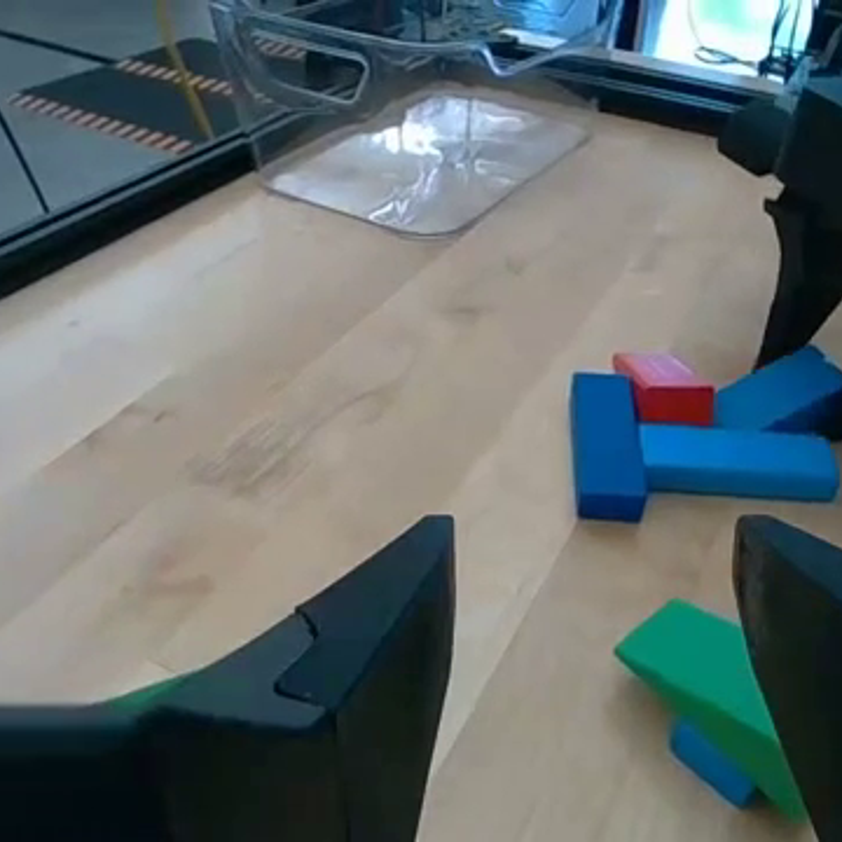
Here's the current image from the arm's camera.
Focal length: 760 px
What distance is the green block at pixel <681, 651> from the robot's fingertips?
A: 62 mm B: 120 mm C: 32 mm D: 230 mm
B: 120 mm

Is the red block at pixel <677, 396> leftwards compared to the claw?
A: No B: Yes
A: No

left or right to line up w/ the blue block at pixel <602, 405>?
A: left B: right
B: right

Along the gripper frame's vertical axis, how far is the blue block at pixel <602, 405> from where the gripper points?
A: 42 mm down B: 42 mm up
A: 42 mm down

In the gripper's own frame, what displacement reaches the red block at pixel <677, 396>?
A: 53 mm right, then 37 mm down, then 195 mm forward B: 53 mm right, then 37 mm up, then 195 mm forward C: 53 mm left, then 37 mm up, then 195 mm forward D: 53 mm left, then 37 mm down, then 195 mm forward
A: 53 mm right, then 37 mm down, then 195 mm forward

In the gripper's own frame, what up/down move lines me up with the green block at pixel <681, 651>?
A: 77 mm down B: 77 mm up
A: 77 mm down

